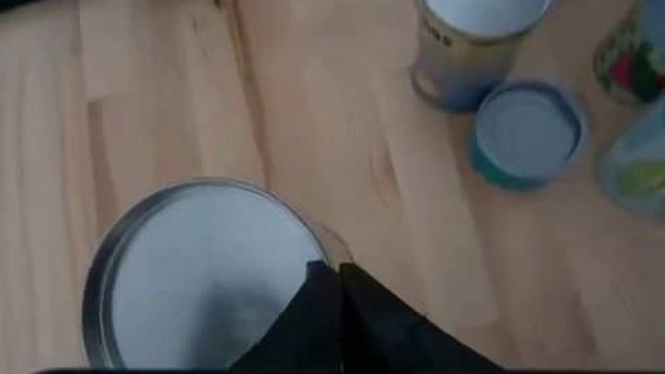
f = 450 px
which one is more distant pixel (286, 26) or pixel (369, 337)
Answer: Pixel (286, 26)
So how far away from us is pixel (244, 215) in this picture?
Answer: 121 millimetres
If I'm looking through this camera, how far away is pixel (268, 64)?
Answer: 356 millimetres
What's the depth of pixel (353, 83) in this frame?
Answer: 342 millimetres
